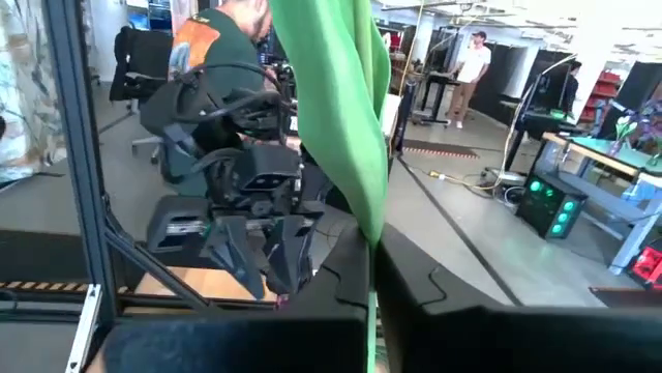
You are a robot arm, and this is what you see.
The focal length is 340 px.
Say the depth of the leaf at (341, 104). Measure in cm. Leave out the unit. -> 9.0
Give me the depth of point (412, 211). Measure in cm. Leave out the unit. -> 317.1
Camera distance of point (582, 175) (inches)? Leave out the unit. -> 119.7
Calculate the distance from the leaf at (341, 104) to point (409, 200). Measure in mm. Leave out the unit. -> 3378
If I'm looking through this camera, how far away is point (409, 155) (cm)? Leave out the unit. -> 461.7
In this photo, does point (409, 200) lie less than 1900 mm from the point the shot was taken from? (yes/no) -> No.
